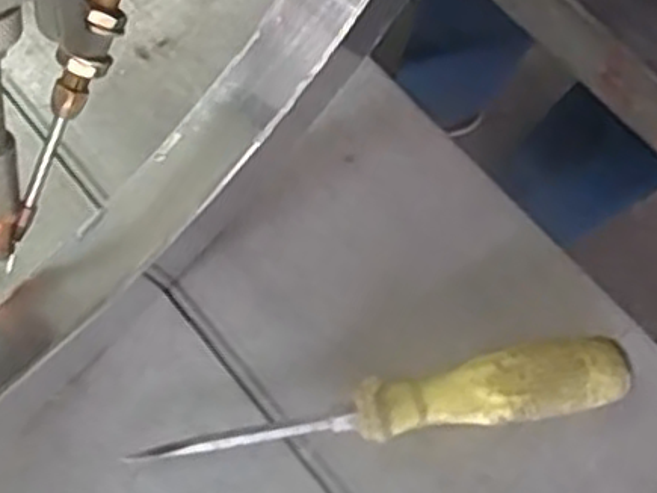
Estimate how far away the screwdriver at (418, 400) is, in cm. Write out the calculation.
Edges: (131, 455), (631, 377)
Physical span parallel to the image plane ≈ 20.8 cm
Span in the image = √((631 - 131)² + (455 - 377)²) = 506 px
Focal length ≈ 920 px
Distance = focal length × physical span / span in the image = 920 × 20.8 / 506 = 37.8 cm
